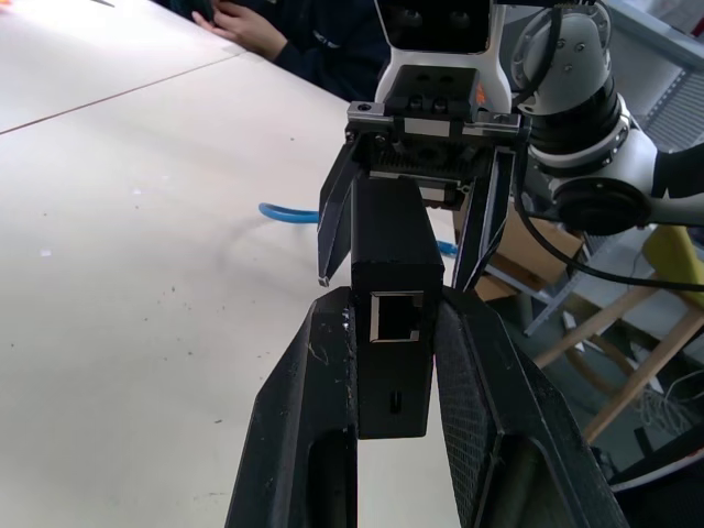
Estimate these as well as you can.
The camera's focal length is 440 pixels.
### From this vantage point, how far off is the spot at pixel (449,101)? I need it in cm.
Looks like 16 cm.

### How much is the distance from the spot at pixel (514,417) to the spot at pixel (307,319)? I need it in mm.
Estimated: 39 mm.

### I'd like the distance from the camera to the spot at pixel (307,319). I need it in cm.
Maybe 8 cm.

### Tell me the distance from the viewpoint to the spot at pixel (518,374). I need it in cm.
The camera is 7 cm from the spot at pixel (518,374).

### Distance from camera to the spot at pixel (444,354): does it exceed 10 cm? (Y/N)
N

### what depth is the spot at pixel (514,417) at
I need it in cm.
About 6 cm from the camera.

